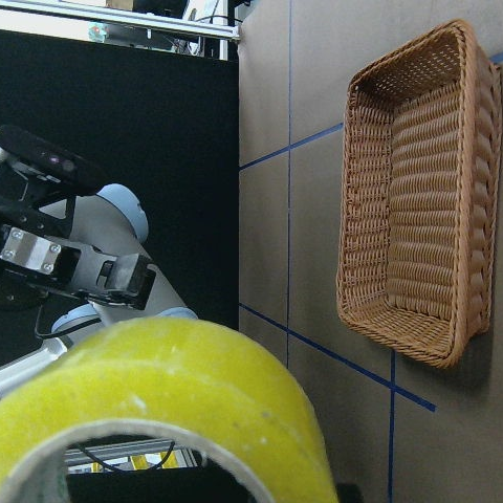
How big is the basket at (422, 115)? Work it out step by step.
True span ≈ 34.4 cm
Edge pixels: (411, 356), (427, 34)
Apparent span = √((427 - 411)² + (356 - 34)²) = 322 px
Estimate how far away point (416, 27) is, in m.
0.629
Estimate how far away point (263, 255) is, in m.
1.230
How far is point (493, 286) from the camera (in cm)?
51.0
